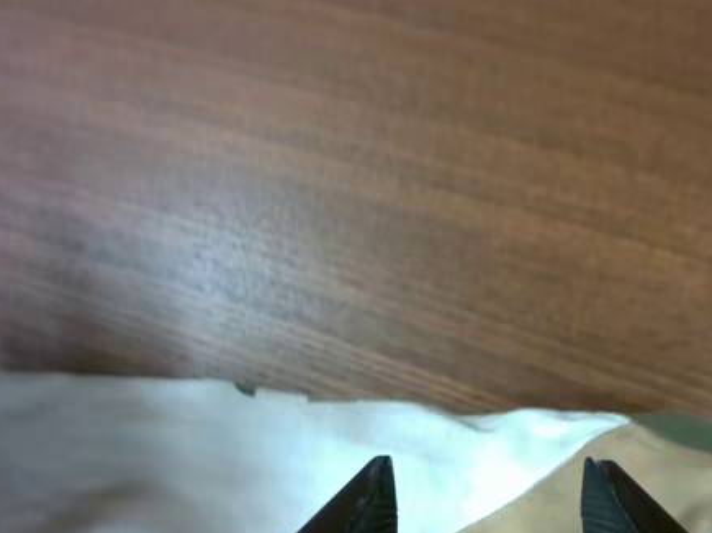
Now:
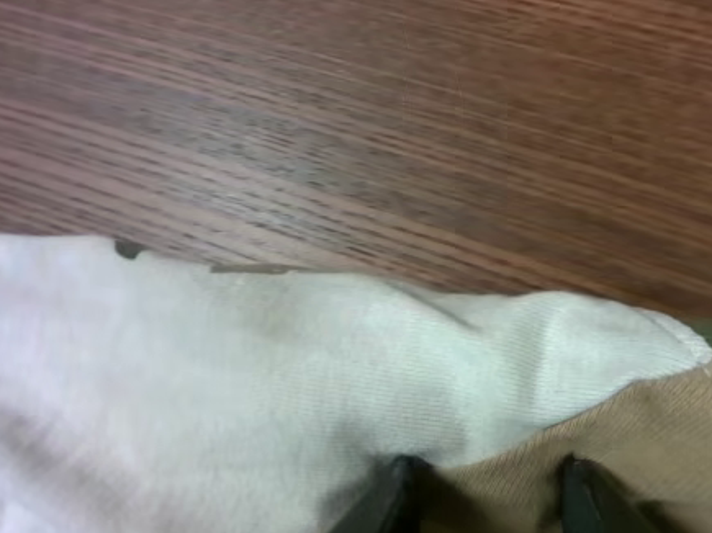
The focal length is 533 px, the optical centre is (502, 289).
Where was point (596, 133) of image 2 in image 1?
[542, 313]
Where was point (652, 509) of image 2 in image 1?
moved
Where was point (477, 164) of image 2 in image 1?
[463, 332]
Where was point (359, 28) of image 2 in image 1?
[386, 237]
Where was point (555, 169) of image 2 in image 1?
[515, 337]
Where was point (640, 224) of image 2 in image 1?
[570, 375]
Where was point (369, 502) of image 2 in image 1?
on the gripper
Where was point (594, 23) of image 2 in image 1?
[541, 241]
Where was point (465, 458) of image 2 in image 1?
out of view
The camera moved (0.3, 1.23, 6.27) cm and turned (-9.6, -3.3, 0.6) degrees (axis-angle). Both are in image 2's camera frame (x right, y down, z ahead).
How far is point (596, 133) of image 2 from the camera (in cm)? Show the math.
Match in image 1: (542, 313)
Lens distortion: small
With the camera's turn undone = (542, 313) rotated by (9.6, 3.3, -0.6) degrees = (573, 223)
Parallax in y = 223 - 133 = 90 px
Pixels from centre = 223 - 289 = -66 px
Depth = (focal length * move down - pixels from centre * move ahead) / parallax = (533 * 1.23 - (-66) * 6.27) / 90 = (655.59 - (-413.82)) / 90 = 1069.41 / 90 = 11.9 cm
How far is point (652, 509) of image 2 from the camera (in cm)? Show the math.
Match in image 1: it moved, so can't triangulate
Depth: about 10.3 cm
